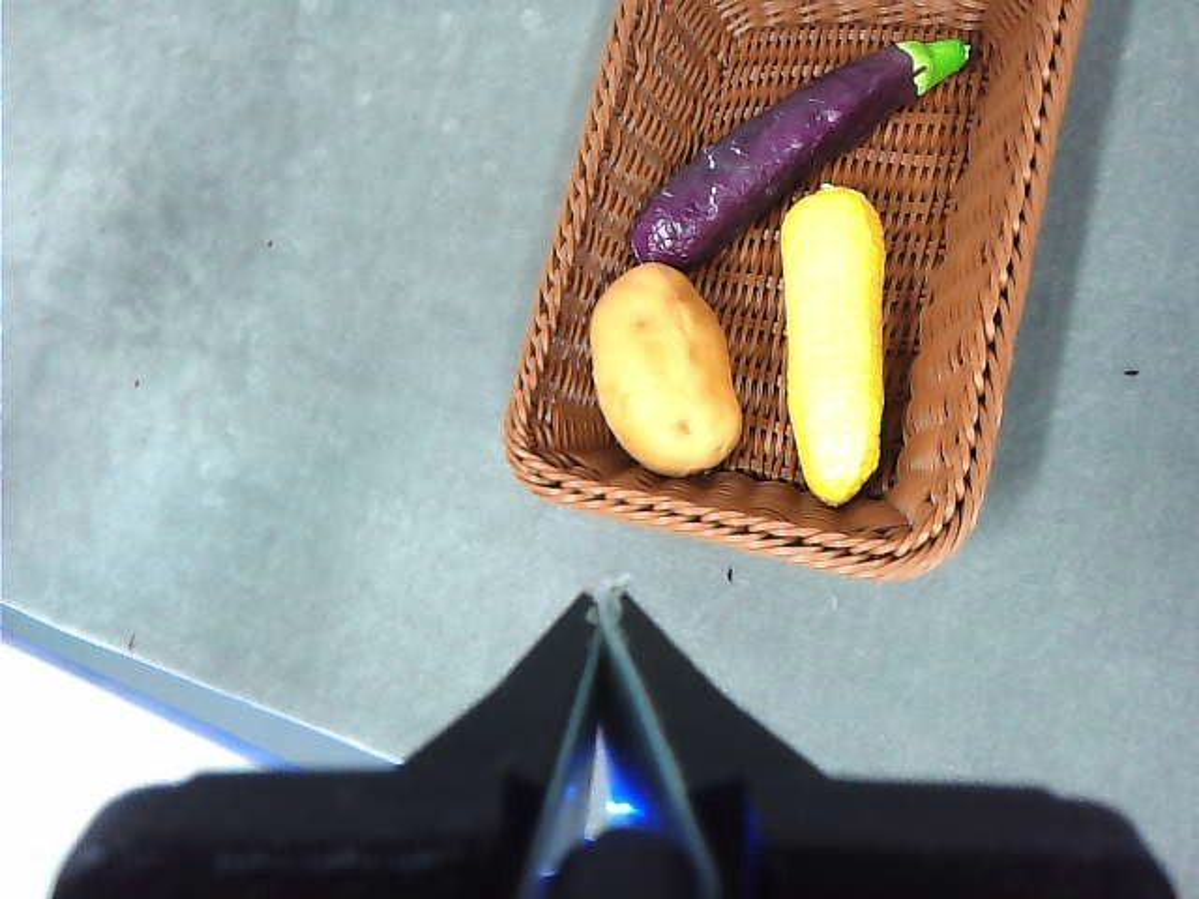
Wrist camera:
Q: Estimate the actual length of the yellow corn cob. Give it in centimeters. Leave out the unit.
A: 13.0
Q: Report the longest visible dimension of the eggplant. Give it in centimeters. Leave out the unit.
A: 15.2
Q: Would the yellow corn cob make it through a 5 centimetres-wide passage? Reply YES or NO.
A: YES.
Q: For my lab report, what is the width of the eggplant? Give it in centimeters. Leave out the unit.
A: 3.2
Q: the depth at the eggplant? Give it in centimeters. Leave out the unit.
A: 36.1
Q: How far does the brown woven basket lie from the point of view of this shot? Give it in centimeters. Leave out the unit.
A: 37.5
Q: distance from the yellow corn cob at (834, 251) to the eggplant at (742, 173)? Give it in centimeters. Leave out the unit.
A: 5.5
